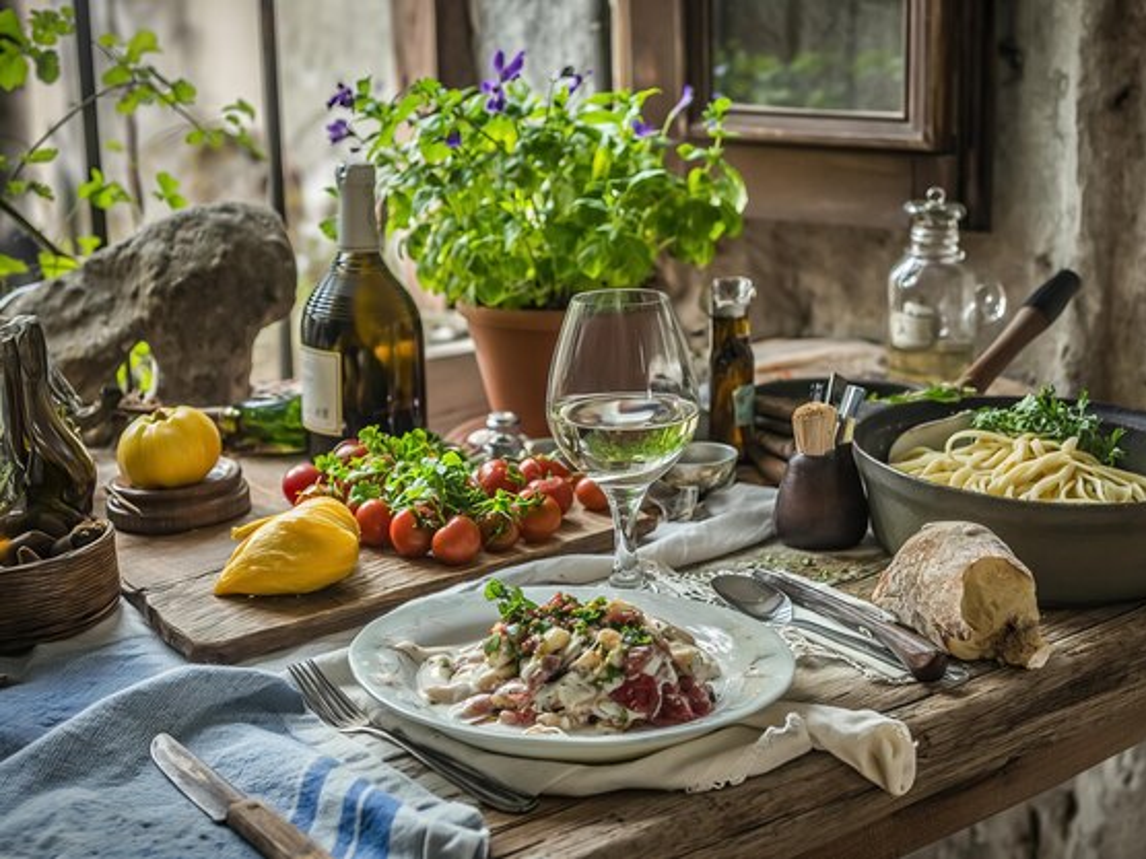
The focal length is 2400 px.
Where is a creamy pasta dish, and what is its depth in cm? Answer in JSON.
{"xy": [569, 668], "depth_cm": 143.4}
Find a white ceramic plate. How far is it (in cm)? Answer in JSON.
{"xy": [475, 616], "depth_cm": 156.8}
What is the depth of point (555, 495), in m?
1.797
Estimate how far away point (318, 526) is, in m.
1.656
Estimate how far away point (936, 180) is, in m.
2.200
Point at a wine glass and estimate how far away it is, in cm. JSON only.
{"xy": [623, 404], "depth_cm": 162.0}
